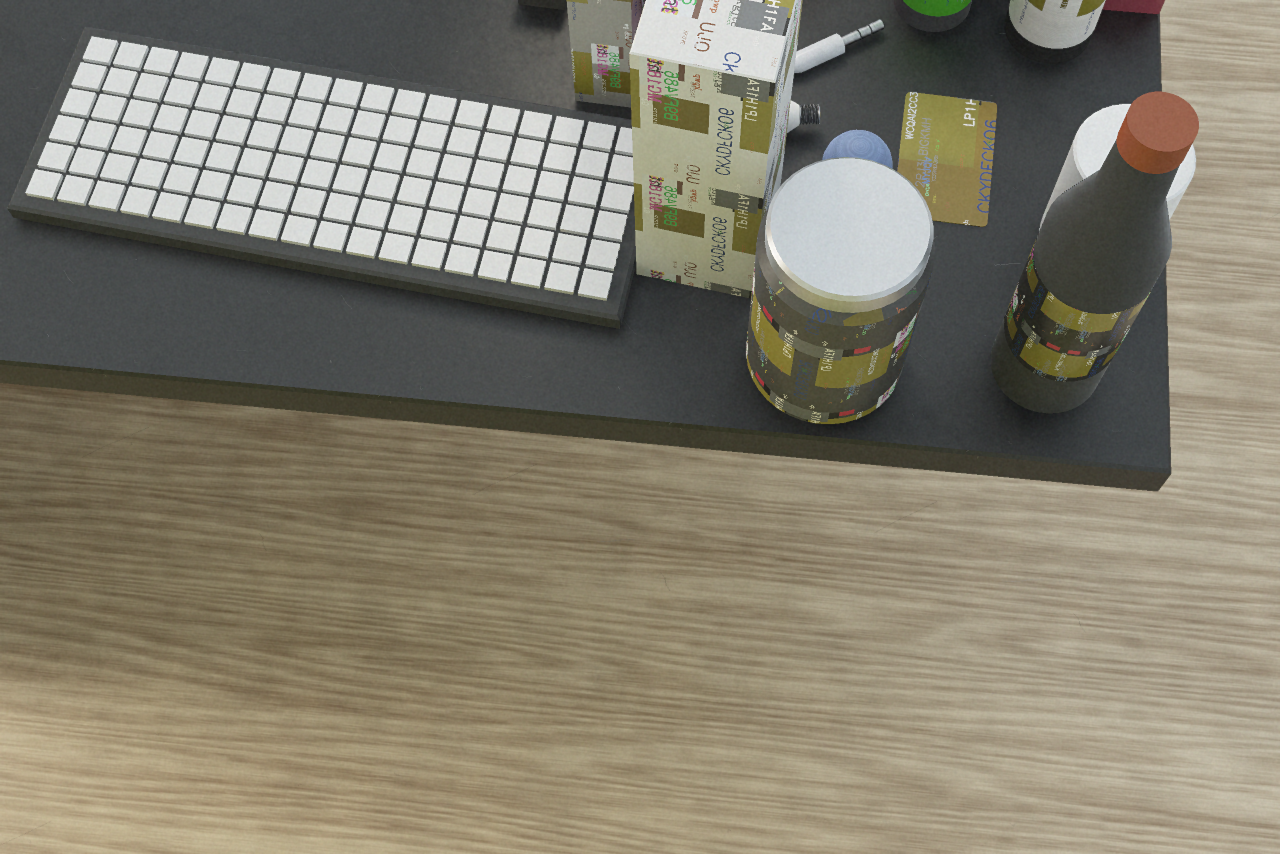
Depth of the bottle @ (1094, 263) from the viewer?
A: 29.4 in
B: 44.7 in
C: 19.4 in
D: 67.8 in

A

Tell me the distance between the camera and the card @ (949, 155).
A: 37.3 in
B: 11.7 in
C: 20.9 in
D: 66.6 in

A

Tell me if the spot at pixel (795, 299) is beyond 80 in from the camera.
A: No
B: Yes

A

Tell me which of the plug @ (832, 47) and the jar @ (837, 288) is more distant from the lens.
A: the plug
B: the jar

A

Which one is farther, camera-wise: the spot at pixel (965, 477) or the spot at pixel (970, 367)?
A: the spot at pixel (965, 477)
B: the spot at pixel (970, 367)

A

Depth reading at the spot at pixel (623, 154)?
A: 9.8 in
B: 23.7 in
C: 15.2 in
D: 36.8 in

D

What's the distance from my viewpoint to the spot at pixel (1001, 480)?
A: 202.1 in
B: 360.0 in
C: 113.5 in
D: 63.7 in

D

